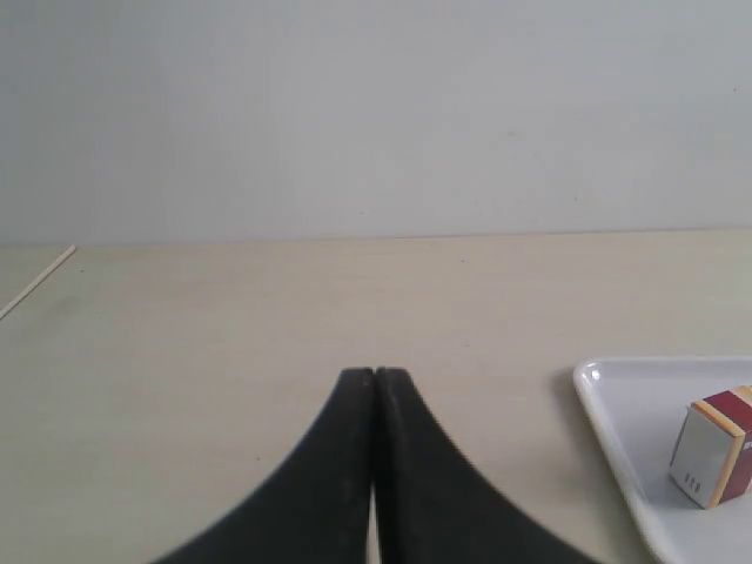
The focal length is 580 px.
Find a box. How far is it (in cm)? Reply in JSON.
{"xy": [716, 451], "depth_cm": 32.3}
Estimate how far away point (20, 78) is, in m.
0.62
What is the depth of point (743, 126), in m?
0.64
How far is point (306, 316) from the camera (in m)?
0.55
